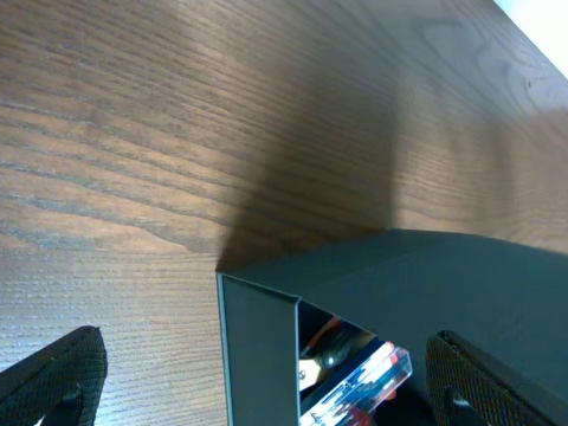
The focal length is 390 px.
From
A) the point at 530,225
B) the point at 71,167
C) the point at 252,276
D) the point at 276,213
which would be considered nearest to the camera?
the point at 71,167

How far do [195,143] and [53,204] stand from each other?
0.304ft

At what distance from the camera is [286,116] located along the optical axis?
301mm

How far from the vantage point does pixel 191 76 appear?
247 millimetres

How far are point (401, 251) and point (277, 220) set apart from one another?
0.101 metres

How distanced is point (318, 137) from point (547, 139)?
22.86 inches

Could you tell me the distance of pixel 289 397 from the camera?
22.1 centimetres

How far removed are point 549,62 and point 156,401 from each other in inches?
31.61

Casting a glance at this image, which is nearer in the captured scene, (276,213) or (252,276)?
(252,276)

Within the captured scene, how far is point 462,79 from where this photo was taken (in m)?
0.483

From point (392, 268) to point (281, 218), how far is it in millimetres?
91

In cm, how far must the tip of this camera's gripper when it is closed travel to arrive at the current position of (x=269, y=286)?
13.2

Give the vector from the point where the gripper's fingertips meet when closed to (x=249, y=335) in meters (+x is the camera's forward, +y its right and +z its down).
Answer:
(0.150, -0.018, 0.045)

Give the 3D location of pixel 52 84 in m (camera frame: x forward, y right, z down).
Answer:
(0.195, -0.122, -0.067)

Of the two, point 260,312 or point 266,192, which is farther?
point 266,192

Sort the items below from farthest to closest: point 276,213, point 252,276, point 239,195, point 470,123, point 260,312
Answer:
point 470,123, point 276,213, point 239,195, point 252,276, point 260,312

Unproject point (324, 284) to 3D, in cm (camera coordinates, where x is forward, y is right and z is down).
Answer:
(22.8, 2.4, 4.2)

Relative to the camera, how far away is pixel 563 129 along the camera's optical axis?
2.480 feet

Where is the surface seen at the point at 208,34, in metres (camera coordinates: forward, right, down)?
(0.253, -0.050, -0.119)

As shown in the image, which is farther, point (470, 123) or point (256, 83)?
point (470, 123)

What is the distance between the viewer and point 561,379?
0.147 meters

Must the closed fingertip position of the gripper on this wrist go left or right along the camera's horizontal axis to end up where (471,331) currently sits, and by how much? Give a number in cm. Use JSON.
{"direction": "right", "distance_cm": 9.0}

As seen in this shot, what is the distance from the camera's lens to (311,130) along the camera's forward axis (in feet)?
1.048

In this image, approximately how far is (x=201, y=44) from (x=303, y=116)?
99 millimetres

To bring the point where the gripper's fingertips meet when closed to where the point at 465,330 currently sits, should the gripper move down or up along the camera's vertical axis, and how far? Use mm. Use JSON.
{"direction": "down", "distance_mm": 20}

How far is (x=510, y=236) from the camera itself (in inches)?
23.89

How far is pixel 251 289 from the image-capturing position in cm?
23.7
